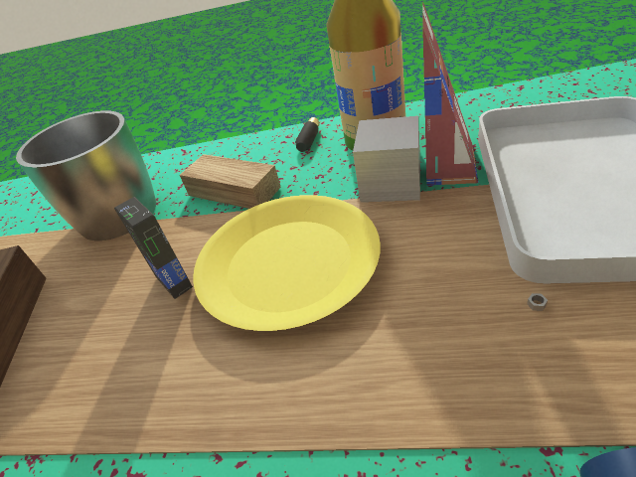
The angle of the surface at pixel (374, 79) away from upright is 0 degrees.
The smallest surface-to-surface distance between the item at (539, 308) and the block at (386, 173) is 125 mm.
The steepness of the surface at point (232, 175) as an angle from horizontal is 0 degrees.
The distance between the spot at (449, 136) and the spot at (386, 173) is 57 mm.
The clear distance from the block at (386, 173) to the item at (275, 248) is 18 mm.
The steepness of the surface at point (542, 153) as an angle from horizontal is 0 degrees.
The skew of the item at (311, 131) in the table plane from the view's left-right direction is 75 degrees.
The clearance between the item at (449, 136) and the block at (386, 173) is 5 mm.
